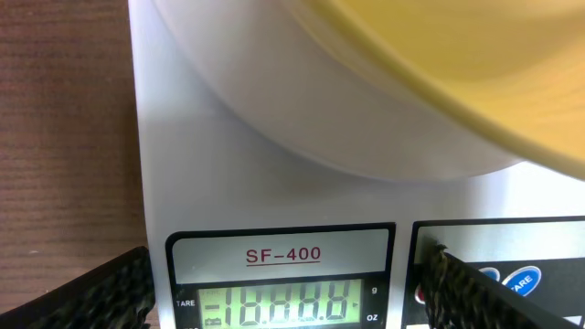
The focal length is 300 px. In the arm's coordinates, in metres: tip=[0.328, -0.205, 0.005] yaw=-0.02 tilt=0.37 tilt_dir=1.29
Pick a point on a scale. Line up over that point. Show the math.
Scale: pixel (250, 206)
Going straight down, the gripper lands at: (292, 269)
Gap right in the image ≈ -0.012 m
Gap up in the image ≈ 0.022 m
Image right, in the arm's axes = (cos(yaw), sin(yaw)) = (cos(-0.02), sin(-0.02)) = (1.000, -0.020)
Image up, in the arm's axes = (-sin(yaw), cos(yaw)) = (0.020, 1.000)
Move = gap right · image right + gap up · image up = -0.012 · (1.000, -0.020) + 0.022 · (0.020, 1.000) = (-0.012, 0.022) m
Target = tip + move = (0.328, -0.205) + (-0.012, 0.022) = (0.316, -0.183) m
Length of the move = √((-0.012)² + 0.022²) = 0.025 m
Lined up before the move (within 0.02 m)? 0.025 ≥ 0.02, so no
